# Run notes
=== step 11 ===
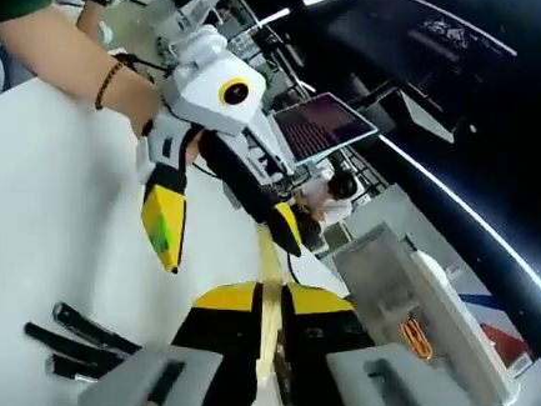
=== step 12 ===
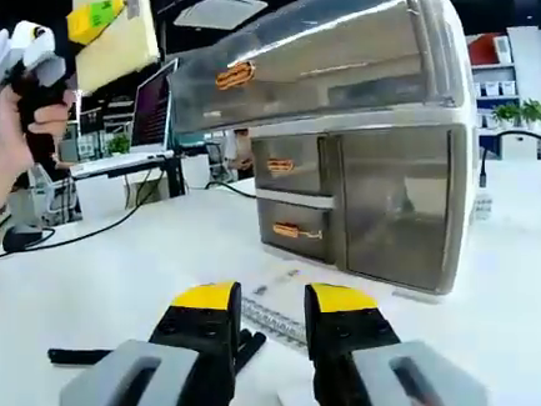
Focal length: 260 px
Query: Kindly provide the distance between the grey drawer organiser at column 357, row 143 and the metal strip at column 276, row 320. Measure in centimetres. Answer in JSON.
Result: {"value_cm": 15}
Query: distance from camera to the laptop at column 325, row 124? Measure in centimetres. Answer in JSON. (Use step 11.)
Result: {"value_cm": 72}
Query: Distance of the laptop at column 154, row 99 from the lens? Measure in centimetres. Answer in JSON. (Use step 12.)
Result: {"value_cm": 66}
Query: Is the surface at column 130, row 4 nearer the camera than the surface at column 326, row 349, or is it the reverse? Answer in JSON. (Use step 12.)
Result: {"value": "surface at column 326, row 349"}
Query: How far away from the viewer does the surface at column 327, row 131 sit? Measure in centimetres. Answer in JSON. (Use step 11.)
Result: {"value_cm": 68}
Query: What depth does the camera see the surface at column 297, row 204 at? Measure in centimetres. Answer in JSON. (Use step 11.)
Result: {"value_cm": 234}
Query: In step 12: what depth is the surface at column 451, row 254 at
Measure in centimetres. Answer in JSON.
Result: {"value_cm": 16}
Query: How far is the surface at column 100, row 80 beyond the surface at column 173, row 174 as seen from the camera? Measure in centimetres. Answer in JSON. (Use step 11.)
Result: {"value_cm": 5}
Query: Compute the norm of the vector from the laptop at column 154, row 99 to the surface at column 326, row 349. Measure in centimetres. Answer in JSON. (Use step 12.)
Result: {"value_cm": 77}
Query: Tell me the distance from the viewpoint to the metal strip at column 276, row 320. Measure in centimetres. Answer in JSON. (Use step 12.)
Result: {"value_cm": 18}
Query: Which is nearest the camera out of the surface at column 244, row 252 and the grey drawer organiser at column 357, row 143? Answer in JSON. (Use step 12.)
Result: {"value": "grey drawer organiser at column 357, row 143"}
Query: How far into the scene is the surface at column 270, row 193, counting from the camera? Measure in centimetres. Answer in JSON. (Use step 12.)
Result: {"value_cm": 29}
